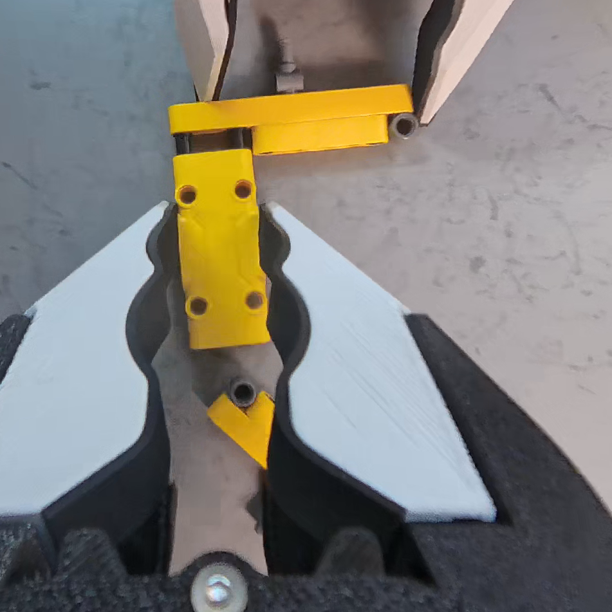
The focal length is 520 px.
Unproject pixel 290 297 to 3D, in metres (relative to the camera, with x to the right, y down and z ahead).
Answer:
(-0.004, -0.002, 0.103)

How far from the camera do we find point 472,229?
6.57 inches

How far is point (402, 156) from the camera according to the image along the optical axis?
0.528ft

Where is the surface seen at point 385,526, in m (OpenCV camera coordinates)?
(0.009, 0.026, 0.068)

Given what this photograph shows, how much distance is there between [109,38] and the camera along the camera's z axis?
0.142 metres

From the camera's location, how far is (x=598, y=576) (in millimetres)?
66

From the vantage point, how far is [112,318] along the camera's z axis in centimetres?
8.9

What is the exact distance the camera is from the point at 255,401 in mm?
155

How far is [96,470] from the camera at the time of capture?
0.216 feet

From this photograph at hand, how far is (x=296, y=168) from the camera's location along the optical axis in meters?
0.156

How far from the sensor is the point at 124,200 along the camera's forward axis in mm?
148
